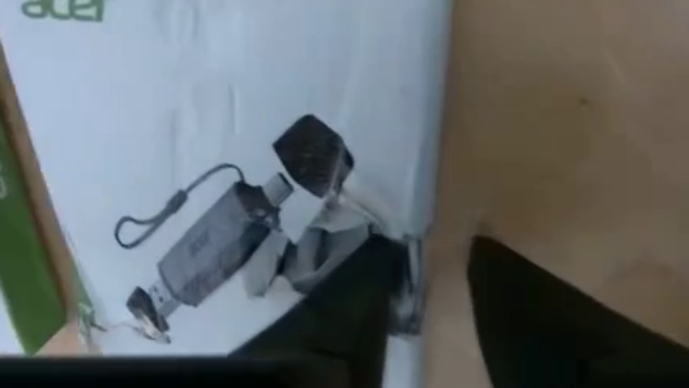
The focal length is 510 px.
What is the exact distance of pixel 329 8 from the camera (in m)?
0.086

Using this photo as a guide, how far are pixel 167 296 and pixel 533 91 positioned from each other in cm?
9.4

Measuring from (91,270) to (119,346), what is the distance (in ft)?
0.070

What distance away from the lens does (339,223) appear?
0.347 ft

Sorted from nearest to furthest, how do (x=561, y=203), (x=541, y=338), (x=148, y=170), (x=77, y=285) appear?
(x=541, y=338), (x=561, y=203), (x=148, y=170), (x=77, y=285)

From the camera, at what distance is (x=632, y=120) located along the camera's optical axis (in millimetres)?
81

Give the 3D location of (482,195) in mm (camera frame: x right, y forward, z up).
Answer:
(27, 96, 0)

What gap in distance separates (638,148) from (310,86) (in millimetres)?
60

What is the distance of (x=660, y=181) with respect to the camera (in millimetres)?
85

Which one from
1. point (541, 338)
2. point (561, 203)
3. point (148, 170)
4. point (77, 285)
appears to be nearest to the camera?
point (541, 338)

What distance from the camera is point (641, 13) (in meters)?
0.073

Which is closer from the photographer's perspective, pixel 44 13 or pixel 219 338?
pixel 44 13

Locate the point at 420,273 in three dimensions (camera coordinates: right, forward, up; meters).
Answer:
(0.016, 0.107, -0.017)

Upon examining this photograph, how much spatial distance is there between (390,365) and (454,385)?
0.055 ft

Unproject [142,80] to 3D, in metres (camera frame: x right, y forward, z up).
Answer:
(-0.040, 0.103, 0.023)

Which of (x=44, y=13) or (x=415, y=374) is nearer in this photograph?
(x=44, y=13)

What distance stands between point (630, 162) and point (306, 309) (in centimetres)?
6.1

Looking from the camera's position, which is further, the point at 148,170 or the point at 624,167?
the point at 148,170

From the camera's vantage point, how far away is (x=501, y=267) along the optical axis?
84mm

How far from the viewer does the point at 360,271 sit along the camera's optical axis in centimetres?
8.5

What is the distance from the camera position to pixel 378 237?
4.08 inches

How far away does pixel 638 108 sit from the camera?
80 millimetres

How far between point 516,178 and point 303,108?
0.141ft
